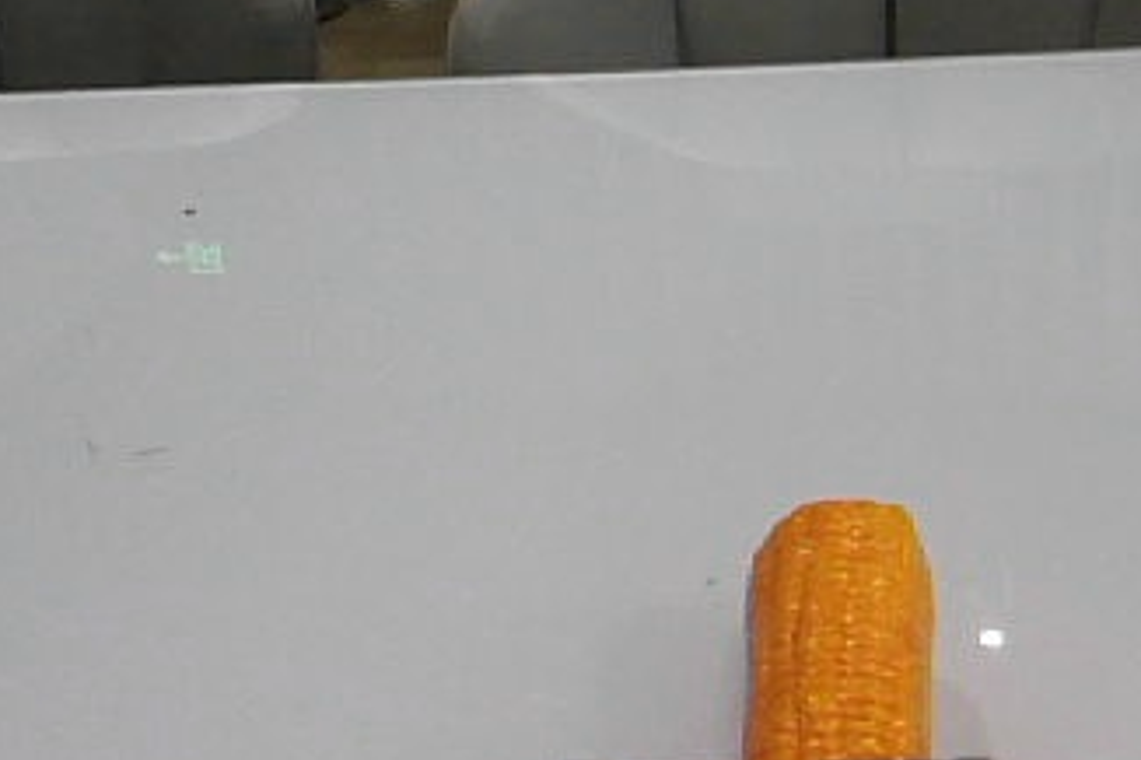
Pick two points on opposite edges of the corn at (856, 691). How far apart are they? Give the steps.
True size ≈ 3.8 cm
Edge pixels: (751, 689), (933, 694)
Size in the image = √((933 − 751)² + (694 − 689)²) = 182 px
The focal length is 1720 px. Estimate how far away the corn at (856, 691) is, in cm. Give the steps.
Distance = focal length × true size / size in the image = 1720 × 3.8 / 182 = 35.9 cm
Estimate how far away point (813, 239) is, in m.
0.67
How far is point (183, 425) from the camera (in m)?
0.56
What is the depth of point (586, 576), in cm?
46.8
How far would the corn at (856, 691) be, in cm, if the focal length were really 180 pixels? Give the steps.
Distance = focal length × true size / size in the image = 180 × 3.8 / 182 = 3.8 cm
